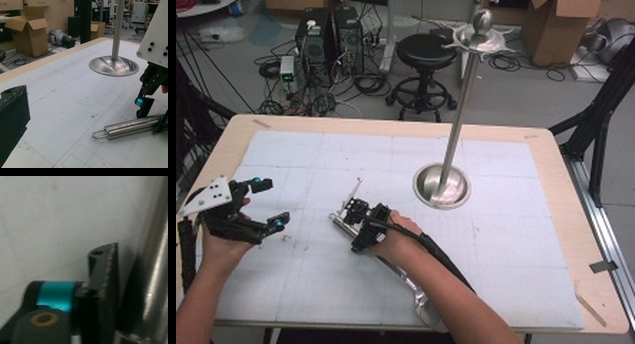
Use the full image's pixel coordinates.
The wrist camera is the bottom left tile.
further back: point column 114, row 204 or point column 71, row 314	point column 114, row 204
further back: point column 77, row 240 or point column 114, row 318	point column 77, row 240
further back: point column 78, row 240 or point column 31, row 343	point column 78, row 240
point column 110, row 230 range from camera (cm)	11.0
